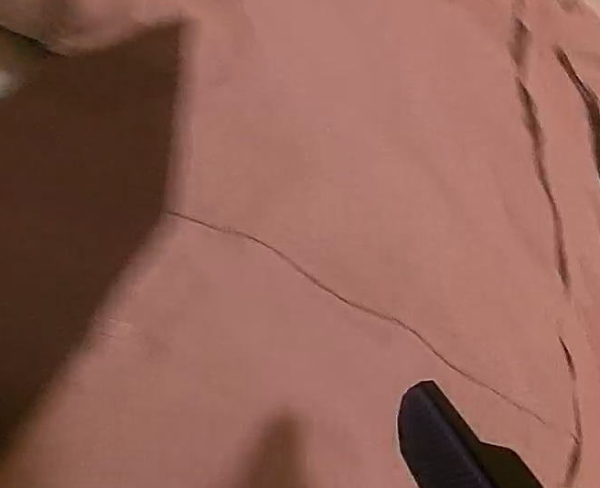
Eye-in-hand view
Q1. Which one is deeper in the image, the spot at pixel (x=0, y=374) or the spot at pixel (x=302, y=417)?
(a) the spot at pixel (x=0, y=374)
(b) the spot at pixel (x=302, y=417)
A1. b

Q2. Quick one: depth of the spot at pixel (x=544, y=73)?
(a) 231mm
(b) 360mm
A2. b

Q3. Please report the distance between the lens and the spot at pixel (x=589, y=391).
(a) 139mm
(b) 238mm
A3. b

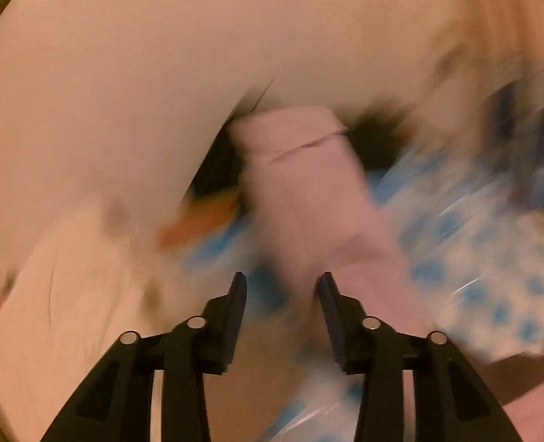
Q4. Which one is deeper in the image, the spot at pixel (x=437, y=289) or the spot at pixel (x=257, y=308)?
(a) the spot at pixel (x=257, y=308)
(b) the spot at pixel (x=437, y=289)
A4. b

Q5. Quick one: depth of the spot at pixel (x=165, y=53)?
(a) 457mm
(b) 210mm
A5. b

Q6. Please report the distance between the lens and the spot at pixel (x=180, y=250).
(a) 280mm
(b) 610mm
A6. a

